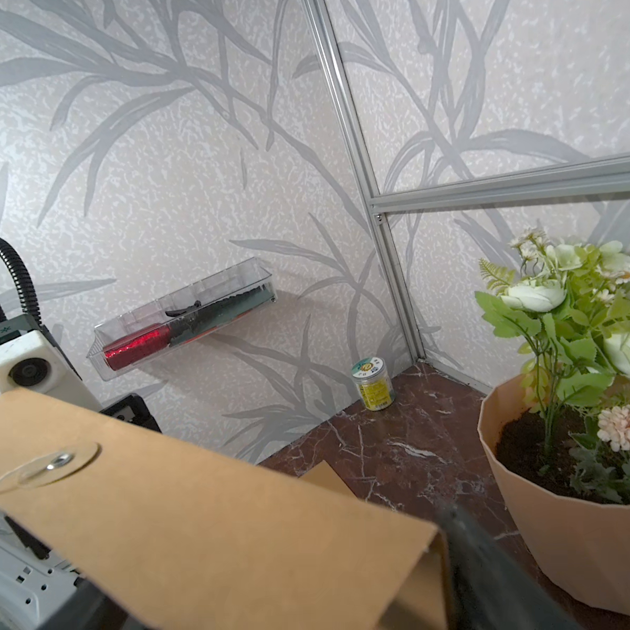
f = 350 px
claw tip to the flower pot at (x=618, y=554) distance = 39 cm
